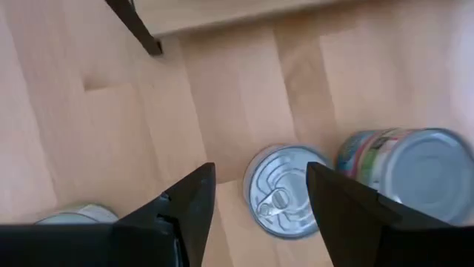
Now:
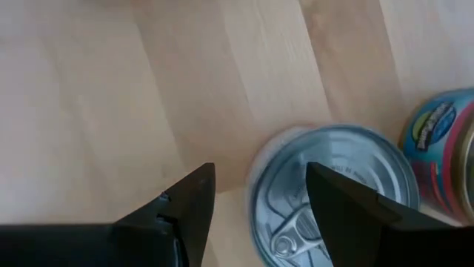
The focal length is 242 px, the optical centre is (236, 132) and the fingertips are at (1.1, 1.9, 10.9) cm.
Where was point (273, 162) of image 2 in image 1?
[261, 164]
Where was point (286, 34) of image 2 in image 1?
[273, 91]
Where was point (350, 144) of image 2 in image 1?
[304, 156]
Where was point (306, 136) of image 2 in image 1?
[281, 150]
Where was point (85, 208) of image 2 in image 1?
[145, 182]
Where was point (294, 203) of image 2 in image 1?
[271, 187]
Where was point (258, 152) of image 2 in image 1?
[253, 158]
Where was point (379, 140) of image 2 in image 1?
[320, 156]
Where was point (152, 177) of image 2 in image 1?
[188, 167]
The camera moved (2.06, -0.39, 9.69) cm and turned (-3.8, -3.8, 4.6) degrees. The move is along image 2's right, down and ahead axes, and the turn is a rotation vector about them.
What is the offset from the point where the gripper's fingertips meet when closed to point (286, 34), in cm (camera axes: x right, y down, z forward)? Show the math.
Match in image 1: (273, 91)
Lens distortion: small
Corrected for the turn = (273, 91) rotated by (3.8, 3.8, -4.6) degrees = (286, 70)
Parallax in y = 70 - 34 = 36 px
Pixels from centre = 70 - 132 = -62 px
Depth = (focal length * move down - pixels from centre * move ahead) / parallax = (242 * (-0.39) - (-62) * 9.69) / 36 = (-94.38 - (-600.78)) / 36 = 506.4 / 36 = 14.1 cm
Right of the camera = (x - centre x) * depth / focal length = (286 - 236) * 14.1 / 242 = 2.9 cm
Down from the camera = (y - centre y) * depth / focal length = (34 - 132) * 14.1 / 242 = -5.7 cm
Offset = (right, down, depth) - fingertips = (2.9, -5.7, 14.1) - (1.1, 1.9, 10.9) = (1.8, -7.6, 3.2) cm
Would the fingertips close on that exact spot? no
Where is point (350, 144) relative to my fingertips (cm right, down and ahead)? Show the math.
Match in image 1: (304, 156)
Lens distortion: small
Corrected for the turn = (304, 156) rotated by (3.8, 3.8, -4.6) degrees = (322, 134)
Parallax in x = 322 - 350 = -28 px
Pixels from centre = 322 - 236 = 86 px
Depth = (focal length * move right - pixels from centre * move ahead) / parallax = (242 * 2.06 - 86 * 9.69) / (-28) = (498.52 - 833.34) / (-28) = -334.82 / (-28) = 12.0 cm
Right of the camera = (x - centre x) * depth / focal length = (350 - 236) * 12.0 / 242 = 5.7 cm
Down from the camera = (y - centre y) * depth / focal length = (144 - 132) * 12.0 / 242 = 0.6 cm
Offset = (right, down, depth) - fingertips = (5.7, 0.6, 12.0) - (1.1, 1.9, 10.9) = (4.6, -1.3, 1.1) cm
Would the fingertips close on that exact spot? maybe
